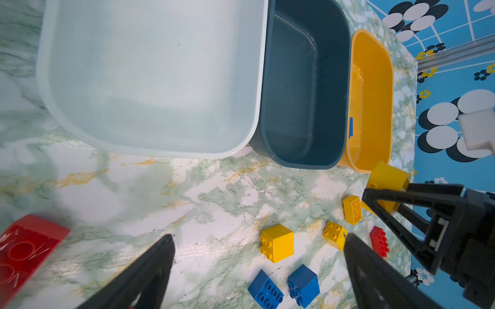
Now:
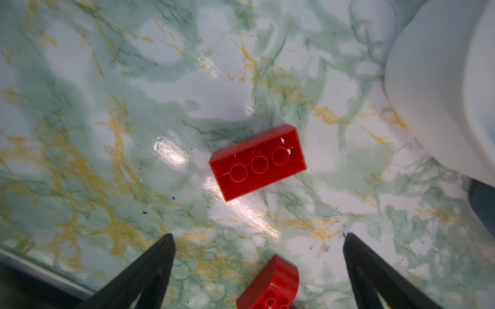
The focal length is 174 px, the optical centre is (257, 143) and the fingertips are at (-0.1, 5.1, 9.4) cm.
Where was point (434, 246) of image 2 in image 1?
[259, 190]
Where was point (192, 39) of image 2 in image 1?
out of view
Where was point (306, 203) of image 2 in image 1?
[120, 248]
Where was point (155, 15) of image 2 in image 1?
out of view
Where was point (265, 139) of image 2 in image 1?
out of view
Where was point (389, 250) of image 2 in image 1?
[228, 219]
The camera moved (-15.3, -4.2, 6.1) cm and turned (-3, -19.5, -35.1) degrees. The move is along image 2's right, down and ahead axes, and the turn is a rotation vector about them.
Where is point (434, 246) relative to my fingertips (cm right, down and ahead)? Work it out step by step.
Match in image 1: (259, 190)
Lens distortion: small
With the camera's turn undone = (259, 190) rotated by (3, 19.5, 35.1) degrees = (290, 193)
Shift in x = 290 - 434 = -144 px
Pixels from centre = 290 - 257 = 33 px
Depth = (focal length × move right - pixels from centre × move ahead) / shift = (174 × (-15.3) - 33 × 6.1) / (-144) = (-2662.2 - 201.3) / (-144) = -2863.5 / (-144) = 19.9 cm
Right of the camera ≈ 20.2 cm
Down from the camera ≈ 11.2 cm
Offset = (right, down, depth) - fingertips = (20.2, 11.2, 19.9) - (-0.1, 5.1, 9.4) = (20.3, 6.1, 10.5) cm
Between the fingers? no
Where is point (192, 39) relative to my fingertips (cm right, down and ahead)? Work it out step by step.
Match in image 1: out of view, so can't triangulate
Depth by eye ≈ 12.1 cm
Right of the camera ≈ -4.6 cm
Down from the camera ≈ -6.8 cm
Offset = (right, down, depth) - fingertips = (-4.6, -6.8, 12.1) - (-0.1, 5.1, 9.4) = (-4.5, -11.9, 2.7) cm
Between the fingers? no
